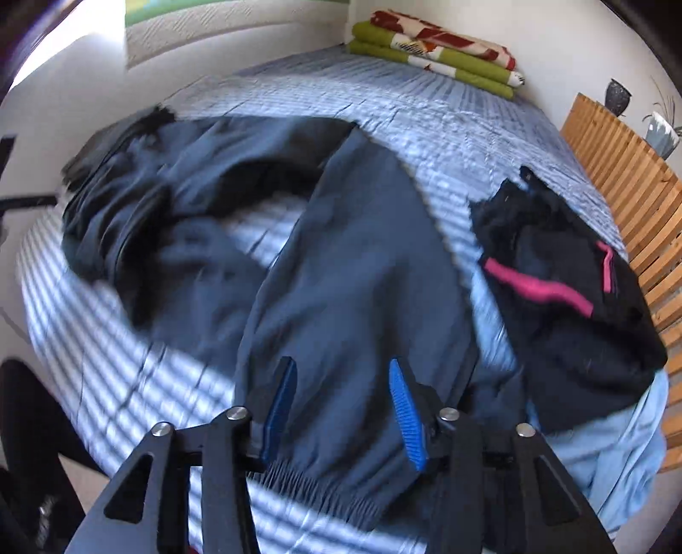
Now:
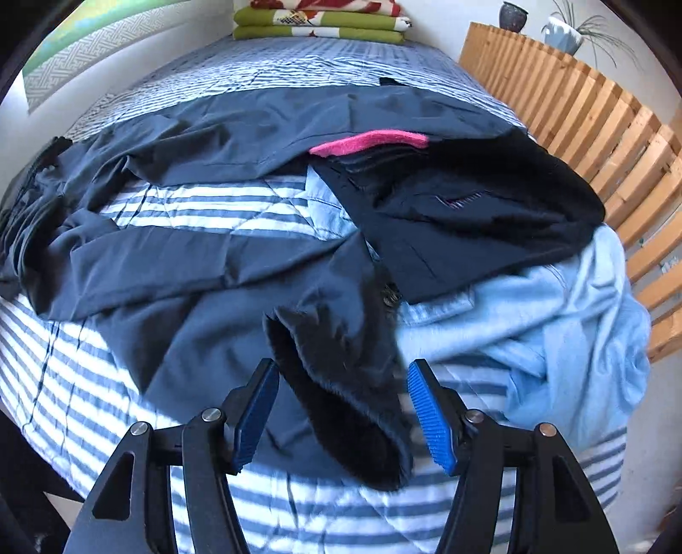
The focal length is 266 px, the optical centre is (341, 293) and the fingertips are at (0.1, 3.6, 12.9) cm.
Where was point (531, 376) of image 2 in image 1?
[581, 484]
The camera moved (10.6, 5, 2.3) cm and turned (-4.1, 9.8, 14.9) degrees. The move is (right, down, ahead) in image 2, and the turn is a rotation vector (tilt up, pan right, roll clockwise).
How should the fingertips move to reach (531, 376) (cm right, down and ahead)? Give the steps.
In image 1: (581, 484)
Lens distortion: too large to triangulate
Estimated depth ≈ 14.5 cm
Right of the camera ≈ 13.4 cm
Down from the camera ≈ 5.9 cm
Offset = (right, down, depth) - fingertips = (13.4, 5.9, 14.5) - (0.1, 3.6, 12.9) = (13.3, 2.3, 1.6) cm
Between the fingers? no
